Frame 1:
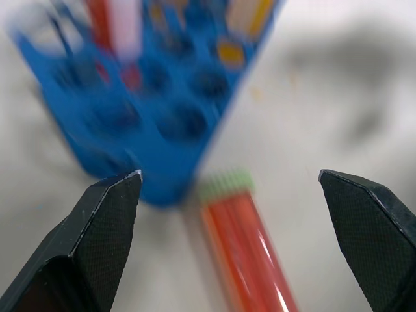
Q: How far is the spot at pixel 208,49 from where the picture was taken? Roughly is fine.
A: 183 millimeters
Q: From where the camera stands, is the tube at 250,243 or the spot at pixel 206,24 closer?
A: the tube at 250,243
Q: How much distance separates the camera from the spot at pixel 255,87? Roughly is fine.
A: 235 millimeters
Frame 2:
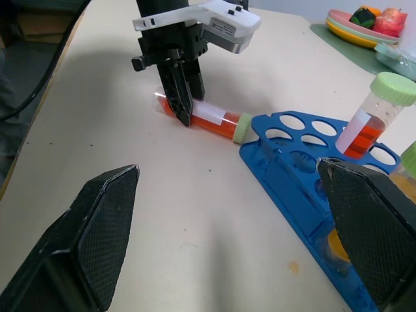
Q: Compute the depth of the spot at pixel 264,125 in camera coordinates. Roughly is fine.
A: 245 millimeters
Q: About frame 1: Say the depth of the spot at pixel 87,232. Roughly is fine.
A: 61 millimeters
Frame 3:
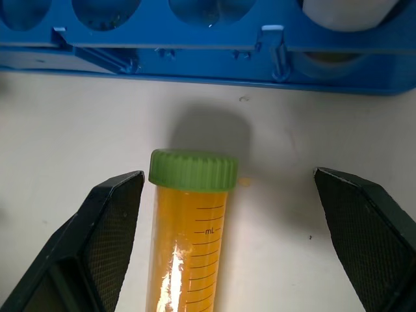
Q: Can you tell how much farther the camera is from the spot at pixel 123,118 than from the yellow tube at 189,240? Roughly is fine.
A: 34 millimeters
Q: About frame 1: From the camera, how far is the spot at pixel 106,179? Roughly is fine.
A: 81 millimeters
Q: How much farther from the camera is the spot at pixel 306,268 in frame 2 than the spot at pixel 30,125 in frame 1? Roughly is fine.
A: 29 millimeters
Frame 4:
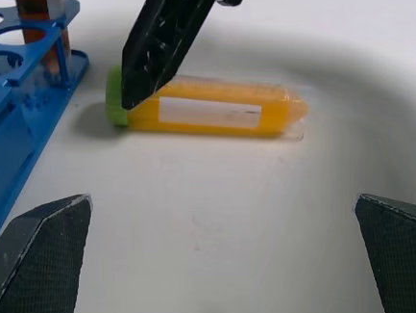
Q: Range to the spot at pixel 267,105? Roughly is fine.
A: 221 millimeters
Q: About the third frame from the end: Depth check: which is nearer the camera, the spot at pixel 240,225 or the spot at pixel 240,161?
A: the spot at pixel 240,225
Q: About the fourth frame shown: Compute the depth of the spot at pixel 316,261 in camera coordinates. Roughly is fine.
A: 160 millimeters
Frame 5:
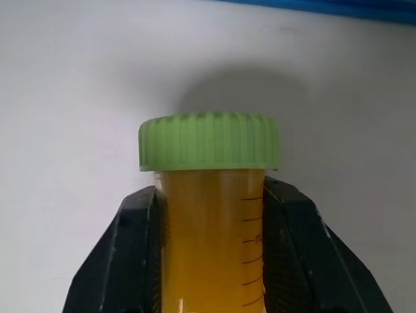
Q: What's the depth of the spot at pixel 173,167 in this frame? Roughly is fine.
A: 81 millimeters
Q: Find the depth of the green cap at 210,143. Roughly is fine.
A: 79 millimeters
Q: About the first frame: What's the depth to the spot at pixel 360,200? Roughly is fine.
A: 76 millimeters
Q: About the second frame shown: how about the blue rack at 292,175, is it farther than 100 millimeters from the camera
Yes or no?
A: yes
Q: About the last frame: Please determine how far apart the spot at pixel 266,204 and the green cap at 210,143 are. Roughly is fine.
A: 21 millimeters
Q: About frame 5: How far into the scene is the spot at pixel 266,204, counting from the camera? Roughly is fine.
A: 88 millimeters
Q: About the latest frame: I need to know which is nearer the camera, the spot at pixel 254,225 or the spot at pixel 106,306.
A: the spot at pixel 106,306
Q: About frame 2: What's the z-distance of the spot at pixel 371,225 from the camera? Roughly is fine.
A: 69 millimeters
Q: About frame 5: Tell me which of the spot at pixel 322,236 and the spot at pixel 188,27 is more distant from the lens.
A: the spot at pixel 188,27
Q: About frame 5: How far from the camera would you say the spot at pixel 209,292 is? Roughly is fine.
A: 82 millimeters
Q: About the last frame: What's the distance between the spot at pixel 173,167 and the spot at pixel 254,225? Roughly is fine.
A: 23 millimeters
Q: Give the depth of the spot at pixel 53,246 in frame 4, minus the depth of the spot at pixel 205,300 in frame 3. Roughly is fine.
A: -26 millimeters
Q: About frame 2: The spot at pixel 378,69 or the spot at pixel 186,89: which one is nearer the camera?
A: the spot at pixel 186,89
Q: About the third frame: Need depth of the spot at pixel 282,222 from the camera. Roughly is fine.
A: 107 millimeters
